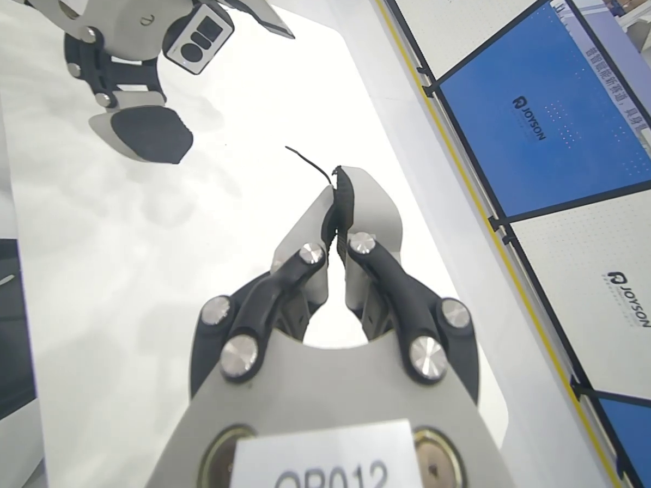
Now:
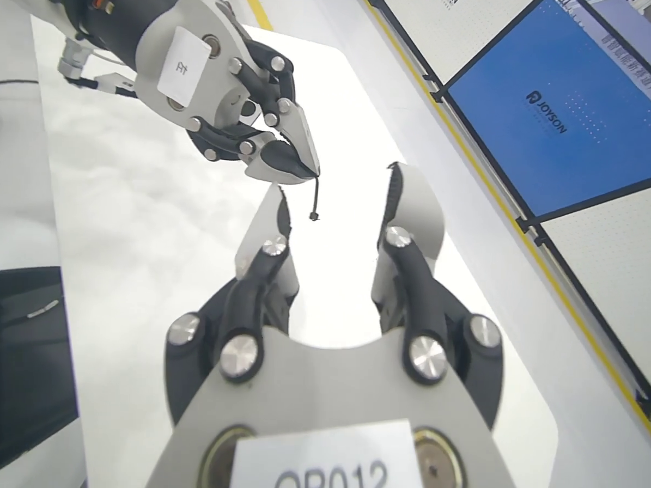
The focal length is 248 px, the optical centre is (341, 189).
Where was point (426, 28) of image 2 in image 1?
[425, 19]
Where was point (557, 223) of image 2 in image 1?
[525, 224]
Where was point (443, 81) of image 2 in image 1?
[436, 76]
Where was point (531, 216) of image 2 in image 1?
[503, 216]
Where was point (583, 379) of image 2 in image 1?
[530, 366]
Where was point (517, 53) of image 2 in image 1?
[510, 56]
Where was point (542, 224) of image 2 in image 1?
[512, 224]
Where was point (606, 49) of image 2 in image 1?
[590, 62]
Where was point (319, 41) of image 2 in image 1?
[315, 18]
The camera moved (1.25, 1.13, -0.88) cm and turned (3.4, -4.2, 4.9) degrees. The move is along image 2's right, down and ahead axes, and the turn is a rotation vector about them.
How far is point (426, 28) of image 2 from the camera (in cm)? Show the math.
Same point in image 1: (425, 19)
Lens distortion: small
Corrected for the turn = (425, 19) rotated by (-3.4, 4.2, -4.9) degrees = (428, 29)
Shift in x = 428 - 426 = 2 px, too small to triangulate
Estimated depth ~ 222.4 cm
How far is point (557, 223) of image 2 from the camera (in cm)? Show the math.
Same point in image 1: (525, 224)
Lens distortion: small
Corrected for the turn = (525, 224) rotated by (-3.4, 4.2, -4.9) degrees = (560, 224)
Shift in x = 560 - 557 = 3 px, too small to triangulate
Estimated depth ~ 183.1 cm
